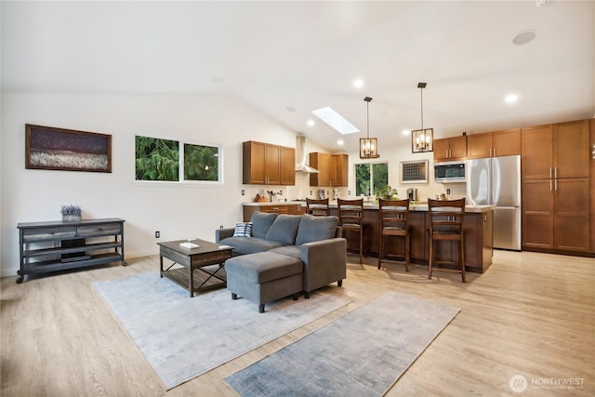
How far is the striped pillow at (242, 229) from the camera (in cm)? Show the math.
Edges: (234, 229), (252, 229)
Physical size ≈ 28.8 cm
Size in pixels = 252 − 234 = 18 px
Focal length ≈ 290 px
Depth = focal length × physical size ÷ size in pixels = 290 × 28.8 ÷ 18 = 464.0 cm
